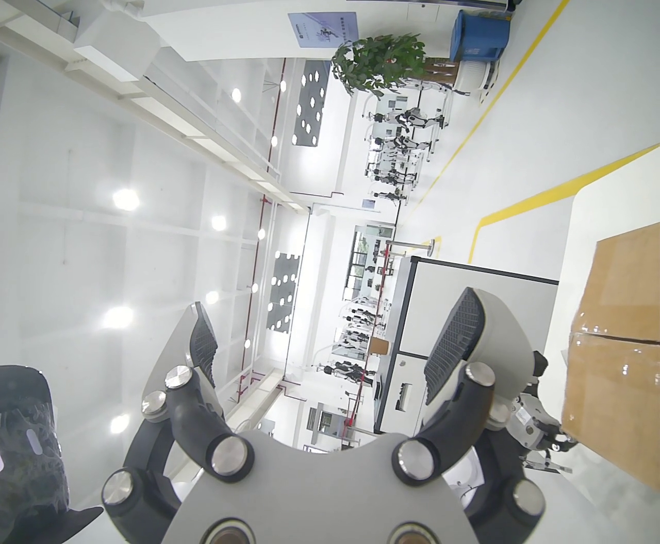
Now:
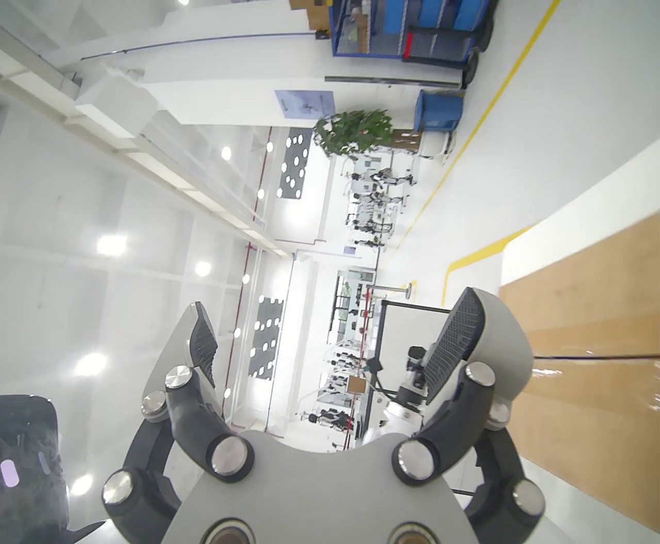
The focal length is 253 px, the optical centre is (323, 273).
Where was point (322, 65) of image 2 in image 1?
out of view
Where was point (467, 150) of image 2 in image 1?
[513, 85]
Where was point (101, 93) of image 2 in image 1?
[100, 32]
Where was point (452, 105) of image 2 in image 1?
[497, 29]
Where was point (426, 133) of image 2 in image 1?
[464, 63]
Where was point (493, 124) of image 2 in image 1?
[547, 53]
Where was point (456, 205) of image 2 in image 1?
[493, 151]
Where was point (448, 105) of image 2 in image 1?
[492, 29]
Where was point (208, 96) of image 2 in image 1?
[213, 27]
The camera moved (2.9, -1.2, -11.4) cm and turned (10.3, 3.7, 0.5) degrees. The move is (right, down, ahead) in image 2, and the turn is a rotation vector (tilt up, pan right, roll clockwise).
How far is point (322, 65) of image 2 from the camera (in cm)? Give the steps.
Match in image 1: out of view, so can't triangulate
Estimated depth ≈ 281.8 cm
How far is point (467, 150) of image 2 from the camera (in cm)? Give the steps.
Match in image 1: (513, 85)
Lens distortion: too large to triangulate
Estimated depth ≈ 278.9 cm
